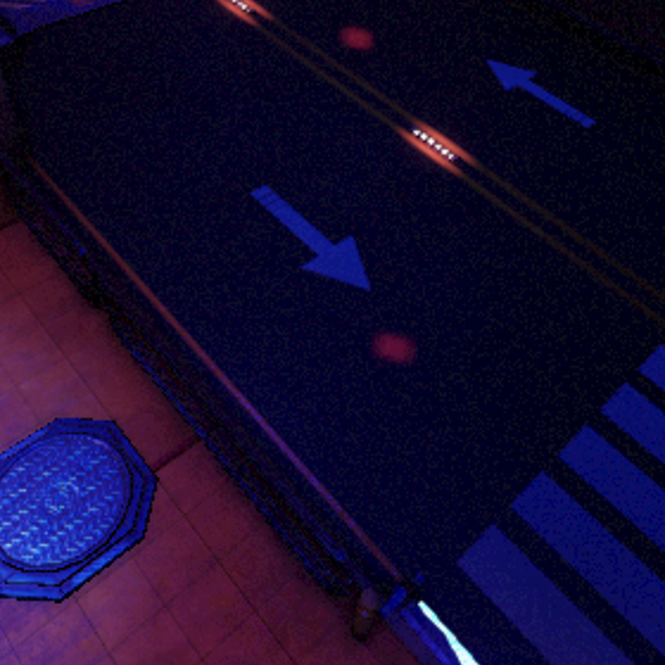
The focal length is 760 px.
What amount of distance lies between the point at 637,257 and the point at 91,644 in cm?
1002

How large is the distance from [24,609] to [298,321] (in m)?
4.96

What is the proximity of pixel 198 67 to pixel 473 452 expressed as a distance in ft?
32.2

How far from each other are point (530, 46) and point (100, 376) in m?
12.3

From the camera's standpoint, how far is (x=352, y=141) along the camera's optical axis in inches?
571

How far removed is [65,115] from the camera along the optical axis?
14358mm

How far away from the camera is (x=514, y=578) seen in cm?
1001

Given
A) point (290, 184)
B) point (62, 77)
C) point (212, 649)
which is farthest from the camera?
point (62, 77)

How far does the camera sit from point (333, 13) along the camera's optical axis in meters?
17.2

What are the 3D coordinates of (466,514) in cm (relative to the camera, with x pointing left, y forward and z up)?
(-176, 1042, -220)

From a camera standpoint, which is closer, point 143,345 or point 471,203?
point 143,345

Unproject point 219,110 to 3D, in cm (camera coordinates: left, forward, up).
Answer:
(225, 1477, 451)

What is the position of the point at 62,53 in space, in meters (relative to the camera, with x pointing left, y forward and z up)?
(5.69, 15.49, 5.95)

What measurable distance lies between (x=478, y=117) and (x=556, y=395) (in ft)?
21.4

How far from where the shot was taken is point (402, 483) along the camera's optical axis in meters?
10.6

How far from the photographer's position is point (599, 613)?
387 inches

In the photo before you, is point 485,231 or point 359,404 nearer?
point 359,404

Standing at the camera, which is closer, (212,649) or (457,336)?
(212,649)

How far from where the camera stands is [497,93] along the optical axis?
51.7ft

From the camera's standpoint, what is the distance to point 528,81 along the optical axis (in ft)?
52.9

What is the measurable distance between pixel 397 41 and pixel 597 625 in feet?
40.6

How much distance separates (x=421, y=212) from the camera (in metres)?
13.5

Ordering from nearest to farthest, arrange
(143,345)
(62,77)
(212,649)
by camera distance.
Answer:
(212,649) → (143,345) → (62,77)
